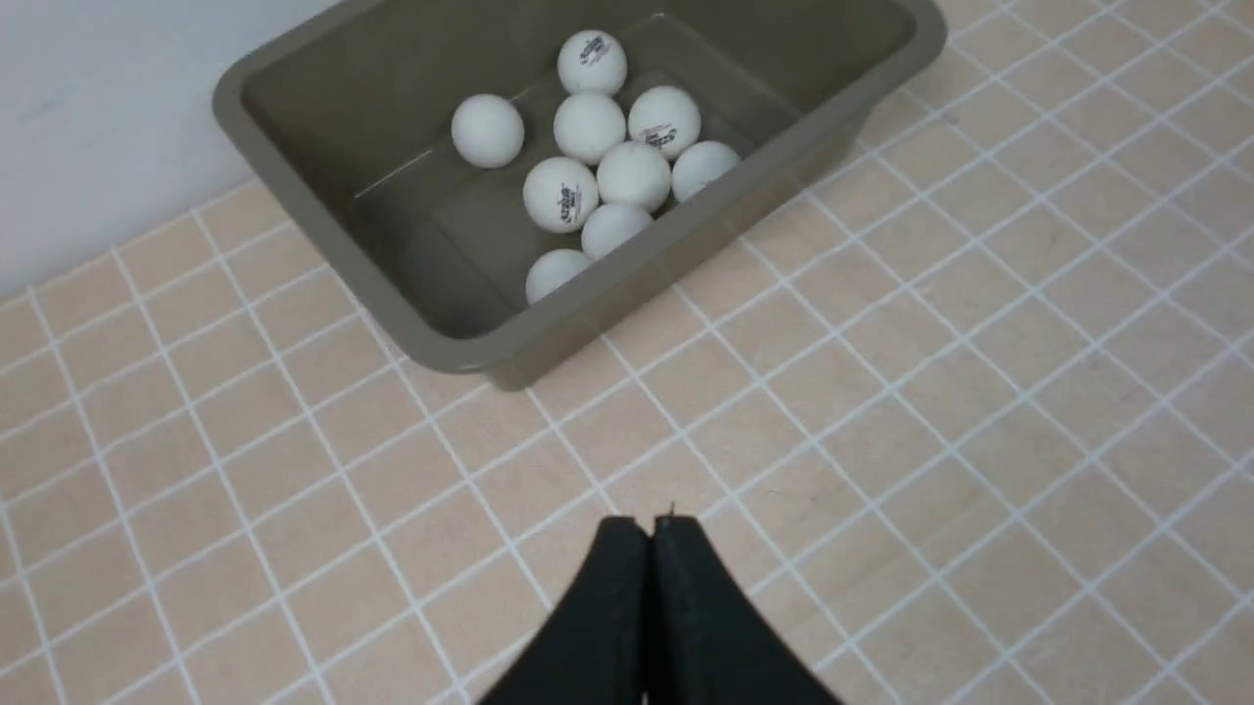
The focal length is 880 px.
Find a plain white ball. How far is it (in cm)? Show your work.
Location: (633, 172)
Edges: (599, 166), (670, 183)
Apparent size = sqrt((670 - 599)^2 + (183 - 166)^2) = 73 px
Physical size ≈ 3.9 cm
Distance from the camera = focal length * physical size / apparent size = 880 * 3.9 / 73 = 47.0 cm
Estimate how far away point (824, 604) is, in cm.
37.7
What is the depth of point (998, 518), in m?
0.39
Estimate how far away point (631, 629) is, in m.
0.09
